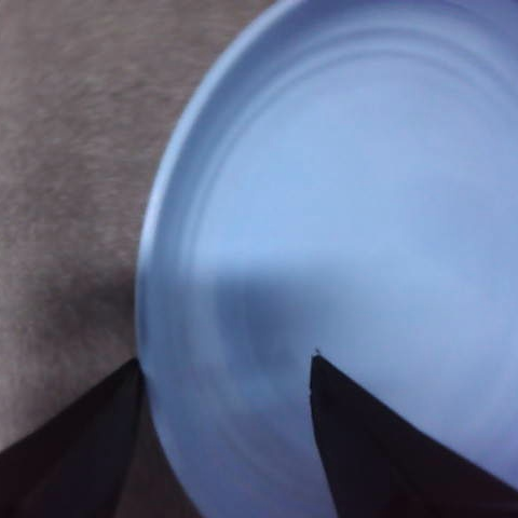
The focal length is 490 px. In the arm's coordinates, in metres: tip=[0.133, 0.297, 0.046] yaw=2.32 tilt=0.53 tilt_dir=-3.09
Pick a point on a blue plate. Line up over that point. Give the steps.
Blue plate: at (357, 200)
Where the gripper would land: (208, 362)
Error right in the image ≈ 0.048 m
Error up in the image ≈ 0.049 m
Image right, in the arm's axes = (cos(yaw), sin(yaw)) = (cos(2.32), sin(2.32)) = (-0.681, 0.732)
Image up, in the arm's axes = (-sin(yaw), cos(yaw)) = (-0.732, -0.681)
Move = error right × image right + error up × image up = 0.048 × (-0.681, 0.732) + 0.049 × (-0.732, -0.681) = (-0.069, 0.002) m
Goal = tip + move = (0.133, 0.297) + (-0.069, 0.002) = (0.064, 0.299) m
Length of the move = √((-0.069)² + 0.002²) = 0.069 m
Lined up before moving (within 0.02 m)? 0.069 ≥ 0.02, so no
